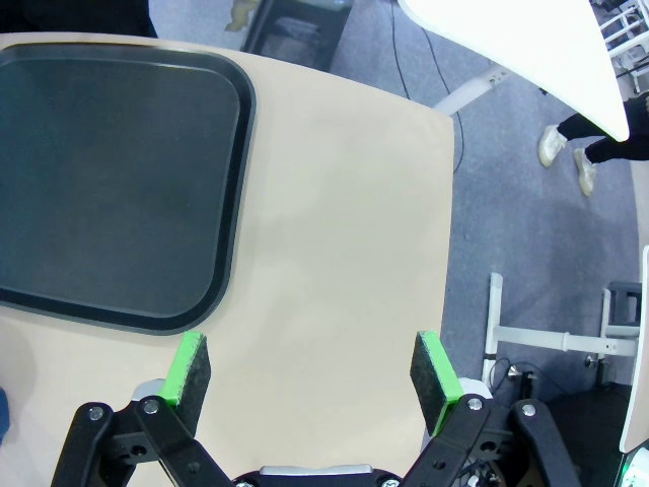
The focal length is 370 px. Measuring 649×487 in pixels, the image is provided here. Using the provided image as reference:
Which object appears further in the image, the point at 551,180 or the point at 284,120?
the point at 551,180

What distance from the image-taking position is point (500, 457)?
8.6 cm

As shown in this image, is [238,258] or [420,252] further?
[420,252]

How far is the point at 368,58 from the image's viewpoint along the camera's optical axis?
51.91 inches

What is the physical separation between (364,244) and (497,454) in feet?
0.905

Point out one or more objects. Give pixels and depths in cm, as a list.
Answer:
- black tray (102, 172): 28.3 cm

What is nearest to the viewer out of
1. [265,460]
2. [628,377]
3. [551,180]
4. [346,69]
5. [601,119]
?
[265,460]

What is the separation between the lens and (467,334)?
51.24 inches

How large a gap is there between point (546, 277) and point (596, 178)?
2.669 ft

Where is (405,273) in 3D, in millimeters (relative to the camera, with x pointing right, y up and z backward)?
(80, -21, -366)

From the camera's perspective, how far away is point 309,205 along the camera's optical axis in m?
0.342

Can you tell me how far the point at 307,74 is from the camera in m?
0.352

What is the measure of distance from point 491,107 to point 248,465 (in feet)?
5.411

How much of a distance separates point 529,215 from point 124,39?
160.7 cm

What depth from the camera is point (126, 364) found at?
11.02 inches

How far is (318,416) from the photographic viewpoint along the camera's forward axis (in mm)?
329

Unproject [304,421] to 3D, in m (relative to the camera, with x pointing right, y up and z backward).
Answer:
(-0.020, -0.161, -0.325)

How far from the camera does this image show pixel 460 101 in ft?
2.449
